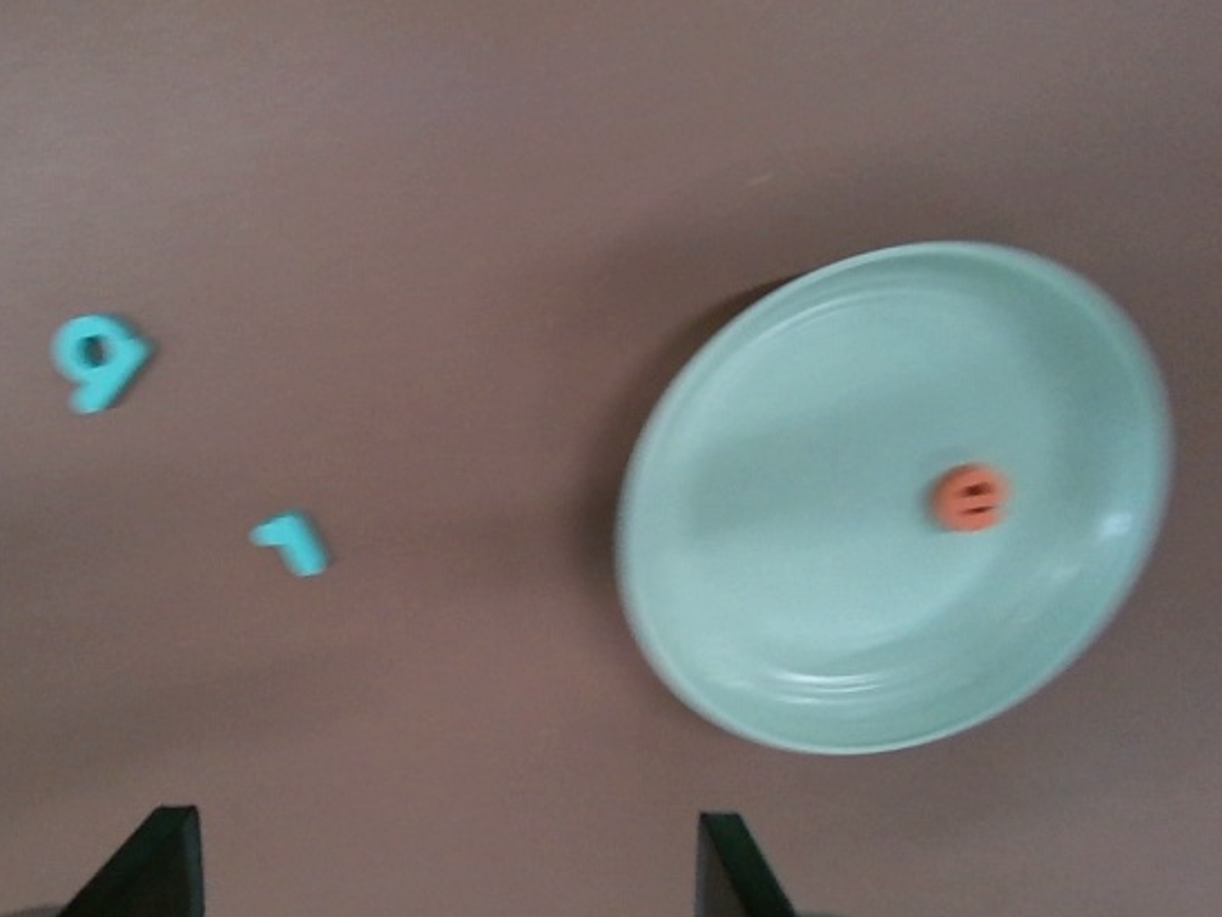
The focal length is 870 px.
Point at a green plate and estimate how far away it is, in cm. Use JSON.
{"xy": [803, 599], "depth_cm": 34.5}
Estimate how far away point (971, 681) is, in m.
0.348
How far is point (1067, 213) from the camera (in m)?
0.300
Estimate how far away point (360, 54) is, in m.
0.273
